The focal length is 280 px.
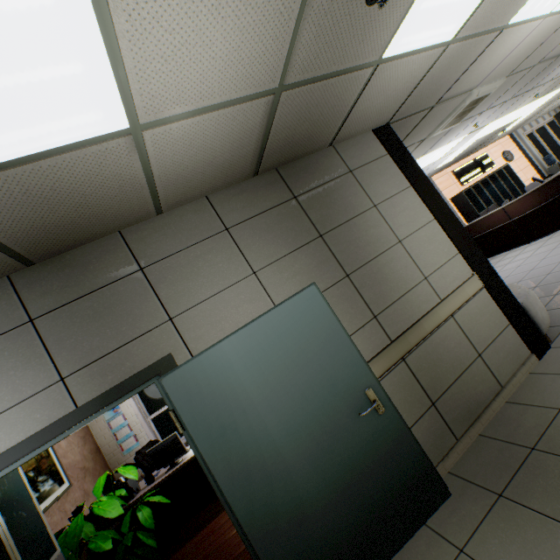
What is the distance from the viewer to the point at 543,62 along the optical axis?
5191 millimetres

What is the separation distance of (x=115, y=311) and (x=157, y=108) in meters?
1.50

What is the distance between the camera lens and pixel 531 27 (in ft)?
11.2

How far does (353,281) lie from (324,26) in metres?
1.97

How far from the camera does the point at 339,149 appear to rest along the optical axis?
10.7ft

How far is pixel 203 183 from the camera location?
7.94 ft

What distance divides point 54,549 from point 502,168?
51.5 feet

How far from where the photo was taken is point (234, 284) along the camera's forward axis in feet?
8.20

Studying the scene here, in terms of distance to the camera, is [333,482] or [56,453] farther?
[56,453]

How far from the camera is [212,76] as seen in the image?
154 cm

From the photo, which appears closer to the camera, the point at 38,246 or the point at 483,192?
the point at 38,246

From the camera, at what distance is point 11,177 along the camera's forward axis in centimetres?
141

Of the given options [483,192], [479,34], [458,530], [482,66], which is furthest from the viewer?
[483,192]

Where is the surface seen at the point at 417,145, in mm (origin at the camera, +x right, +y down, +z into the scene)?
(2678, -2610, 5441)

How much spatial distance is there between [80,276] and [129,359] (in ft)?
2.49

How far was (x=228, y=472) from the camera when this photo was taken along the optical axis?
78.8 inches

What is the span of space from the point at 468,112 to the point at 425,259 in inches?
152

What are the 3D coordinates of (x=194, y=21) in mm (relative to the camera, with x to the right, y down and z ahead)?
(-380, -1152, 1248)

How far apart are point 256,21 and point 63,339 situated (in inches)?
93.2

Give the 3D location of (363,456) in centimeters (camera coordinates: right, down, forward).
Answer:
(66, 138, 220)

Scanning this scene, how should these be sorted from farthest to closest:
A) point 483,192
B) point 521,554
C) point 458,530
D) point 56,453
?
point 483,192, point 56,453, point 458,530, point 521,554

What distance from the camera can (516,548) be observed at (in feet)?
5.66
